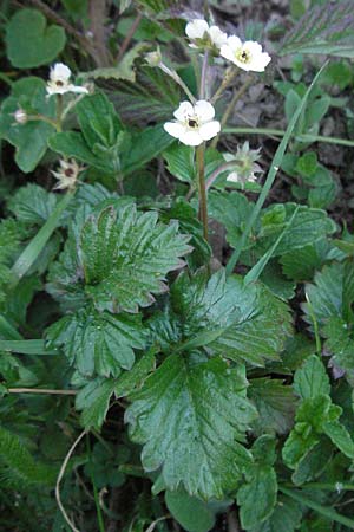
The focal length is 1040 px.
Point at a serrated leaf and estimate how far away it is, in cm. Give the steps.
Position in the image: (192, 425)
Edge pixels: (172, 356), (212, 497)
Size in pixels = √((212 − 172)² + (497 − 356)²) = 147 px
Physical size ≈ 4.1 cm
Depth = focal length × physical size ÷ size in pixels = 1040 × 4.1 ÷ 147 = 29.0 cm
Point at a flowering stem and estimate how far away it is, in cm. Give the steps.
Position in the image: (202, 188)
Edge pixels: (201, 144), (207, 241)
Size in pixels = √((207 − 201)² + (241 − 144)²) = 97 px
Physical size ≈ 3.0 cm
Depth = focal length × physical size ÷ size in pixels = 1040 × 3.0 ÷ 97 = 32.2 cm
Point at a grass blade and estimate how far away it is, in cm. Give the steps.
Position in the image: (271, 174)
Edge pixels: (227, 273), (323, 63)
Size in pixels = √((323 − 227)² + (273 − 63)²) = 231 px
Physical size ≈ 7.2 cm
Depth = focal length × physical size ÷ size in pixels = 1040 × 7.2 ÷ 231 = 32.4 cm
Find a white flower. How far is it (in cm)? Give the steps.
Position in the image: (194, 123)
Edge pixels: (165, 130), (217, 121)
Size in pixels = √((217 − 165)² + (130 − 121)²) = 53 px
Physical size ≈ 1.6 cm
Depth = focal length × physical size ÷ size in pixels = 1040 × 1.6 ÷ 53 = 31.4 cm
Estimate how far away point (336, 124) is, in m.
0.414
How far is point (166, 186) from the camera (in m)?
0.397
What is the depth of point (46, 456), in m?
0.343
